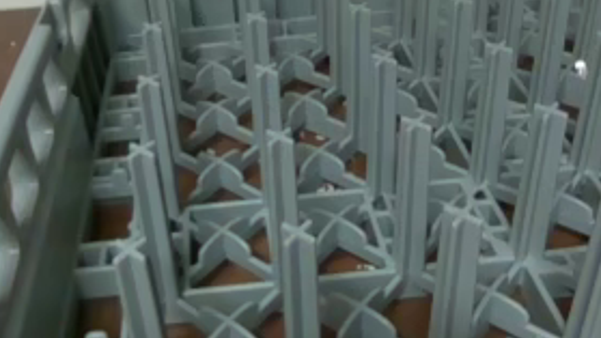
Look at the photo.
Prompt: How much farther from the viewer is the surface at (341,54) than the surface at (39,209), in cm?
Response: 13.9 centimeters

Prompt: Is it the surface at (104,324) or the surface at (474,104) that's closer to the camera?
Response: The surface at (104,324)

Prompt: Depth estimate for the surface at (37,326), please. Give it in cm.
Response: 26.7 centimeters

